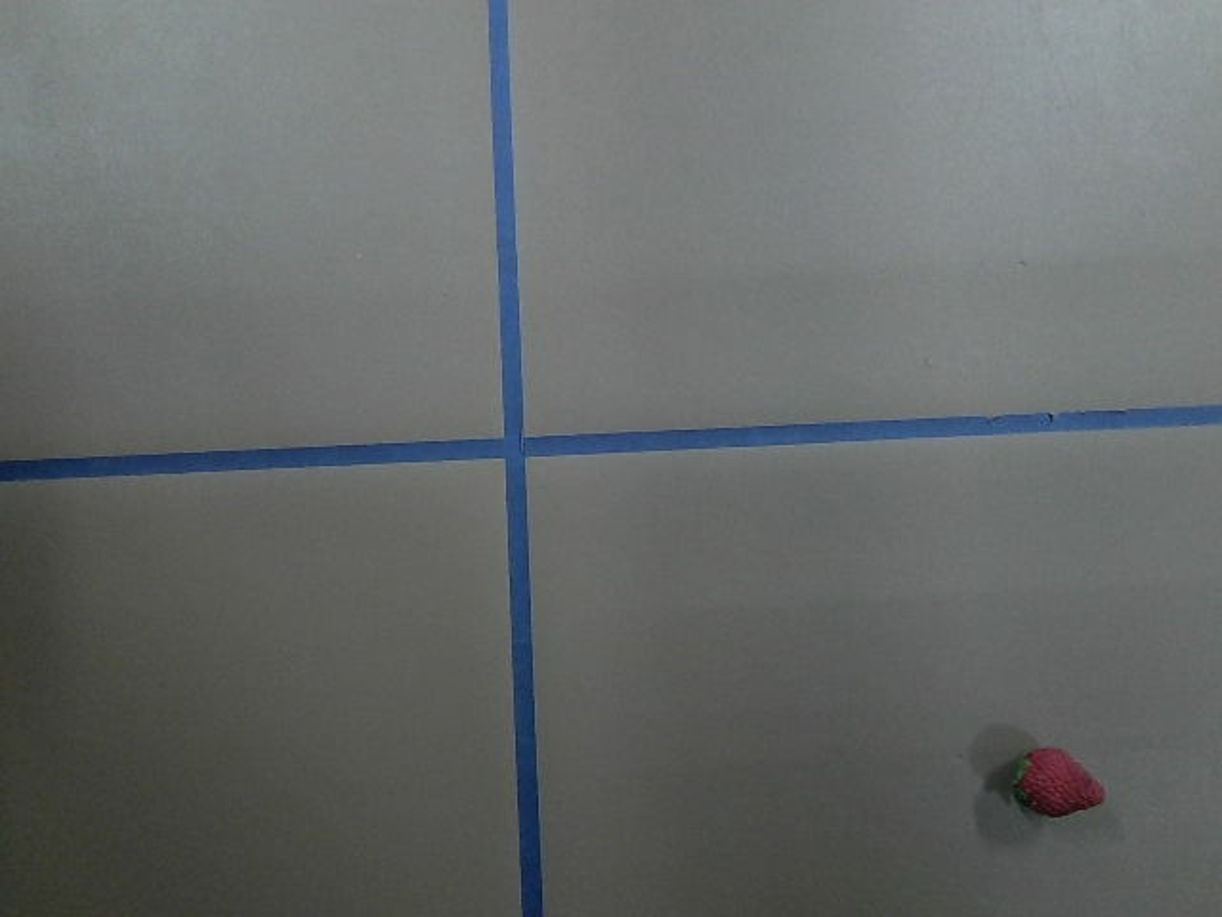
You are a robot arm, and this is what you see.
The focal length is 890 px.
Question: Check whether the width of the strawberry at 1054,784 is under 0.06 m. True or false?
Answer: true

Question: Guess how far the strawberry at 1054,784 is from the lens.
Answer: I'd estimate 395 mm.

